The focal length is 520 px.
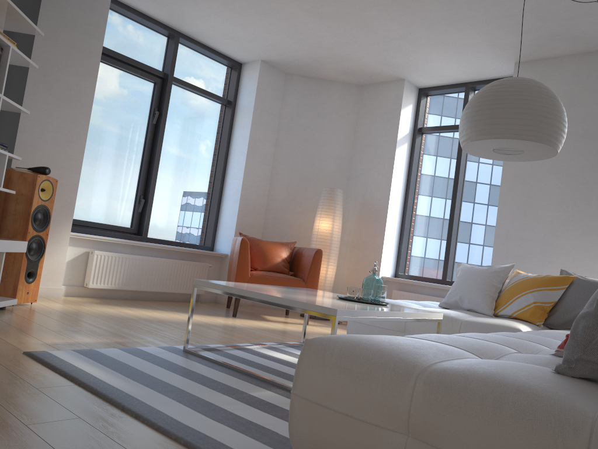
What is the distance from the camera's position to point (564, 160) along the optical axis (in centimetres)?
496

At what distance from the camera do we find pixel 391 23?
493 cm

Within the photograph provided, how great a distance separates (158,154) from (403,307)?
3596 mm

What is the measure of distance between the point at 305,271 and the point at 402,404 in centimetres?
402

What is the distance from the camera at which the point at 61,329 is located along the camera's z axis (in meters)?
3.28

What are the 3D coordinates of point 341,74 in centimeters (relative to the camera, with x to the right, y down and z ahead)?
(53, -186, 644)

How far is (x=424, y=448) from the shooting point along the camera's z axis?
1308 mm

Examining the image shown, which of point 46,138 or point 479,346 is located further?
point 46,138

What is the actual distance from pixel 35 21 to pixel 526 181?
473 centimetres

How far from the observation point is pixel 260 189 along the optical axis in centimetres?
646

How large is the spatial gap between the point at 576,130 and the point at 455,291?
2.09 meters

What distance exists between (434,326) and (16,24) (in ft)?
12.0

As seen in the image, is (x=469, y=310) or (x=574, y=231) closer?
(x=469, y=310)

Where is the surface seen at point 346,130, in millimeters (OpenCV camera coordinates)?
(605, -1207, 6670)

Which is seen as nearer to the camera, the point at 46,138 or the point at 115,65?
the point at 46,138

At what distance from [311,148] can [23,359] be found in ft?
15.5

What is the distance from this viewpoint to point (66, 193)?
4673 millimetres

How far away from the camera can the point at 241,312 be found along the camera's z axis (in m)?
5.61

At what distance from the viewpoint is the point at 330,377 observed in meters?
1.52

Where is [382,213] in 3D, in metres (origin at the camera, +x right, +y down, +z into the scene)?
(1.01, -0.14, 6.21)

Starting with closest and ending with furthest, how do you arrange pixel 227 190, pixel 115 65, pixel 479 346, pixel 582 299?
1. pixel 479 346
2. pixel 582 299
3. pixel 115 65
4. pixel 227 190

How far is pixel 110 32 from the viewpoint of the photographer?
17.6 ft

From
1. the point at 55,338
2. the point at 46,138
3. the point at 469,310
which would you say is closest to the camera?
the point at 55,338
